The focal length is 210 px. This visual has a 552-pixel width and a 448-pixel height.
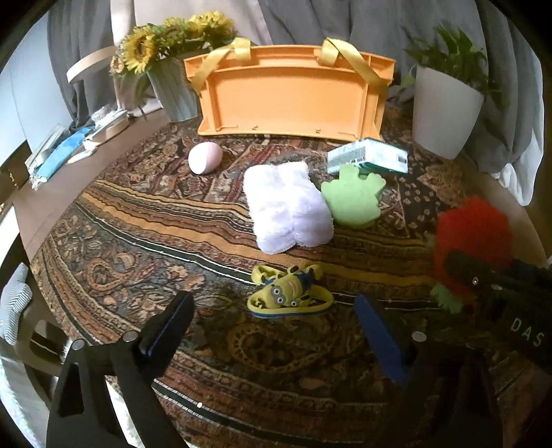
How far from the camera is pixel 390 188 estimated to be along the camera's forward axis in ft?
0.700

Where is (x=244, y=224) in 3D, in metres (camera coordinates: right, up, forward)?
(-0.026, 0.008, 0.184)

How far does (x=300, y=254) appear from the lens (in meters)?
0.162

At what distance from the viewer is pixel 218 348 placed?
0.384ft

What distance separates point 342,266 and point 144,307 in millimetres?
155

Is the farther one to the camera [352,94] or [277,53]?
[352,94]

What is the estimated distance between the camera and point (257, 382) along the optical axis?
103 mm

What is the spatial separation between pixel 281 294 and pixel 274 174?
3.61 inches

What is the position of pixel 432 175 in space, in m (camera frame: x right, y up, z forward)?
(0.231, 0.086, 0.236)

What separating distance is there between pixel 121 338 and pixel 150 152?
1.151 ft

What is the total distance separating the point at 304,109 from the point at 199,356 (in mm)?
307

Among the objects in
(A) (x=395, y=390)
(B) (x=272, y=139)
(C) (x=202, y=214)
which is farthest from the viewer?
(B) (x=272, y=139)

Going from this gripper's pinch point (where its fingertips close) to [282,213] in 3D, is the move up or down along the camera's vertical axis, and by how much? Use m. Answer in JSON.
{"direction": "up", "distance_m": 0.049}

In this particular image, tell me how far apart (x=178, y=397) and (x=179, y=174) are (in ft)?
0.809

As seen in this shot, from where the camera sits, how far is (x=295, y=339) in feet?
0.393

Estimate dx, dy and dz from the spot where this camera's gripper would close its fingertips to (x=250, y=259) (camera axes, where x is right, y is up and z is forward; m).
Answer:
(-0.018, 0.016, 0.030)

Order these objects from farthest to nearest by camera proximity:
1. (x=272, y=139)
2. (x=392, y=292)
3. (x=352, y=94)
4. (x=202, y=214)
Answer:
1. (x=272, y=139)
2. (x=352, y=94)
3. (x=202, y=214)
4. (x=392, y=292)

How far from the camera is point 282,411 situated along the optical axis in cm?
9.0

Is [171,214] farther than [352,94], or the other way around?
[352,94]

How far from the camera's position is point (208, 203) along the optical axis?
206mm

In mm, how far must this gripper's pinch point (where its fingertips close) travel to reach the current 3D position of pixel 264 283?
7

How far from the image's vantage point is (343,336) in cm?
11.9

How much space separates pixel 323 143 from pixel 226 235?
20.4cm

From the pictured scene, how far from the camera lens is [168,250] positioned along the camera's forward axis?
6.67 inches

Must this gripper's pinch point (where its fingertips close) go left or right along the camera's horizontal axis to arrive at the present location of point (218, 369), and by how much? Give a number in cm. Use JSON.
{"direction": "left", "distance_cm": 3.4}

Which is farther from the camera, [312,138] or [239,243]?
[312,138]

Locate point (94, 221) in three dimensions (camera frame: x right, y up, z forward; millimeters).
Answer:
(-236, 17, 203)
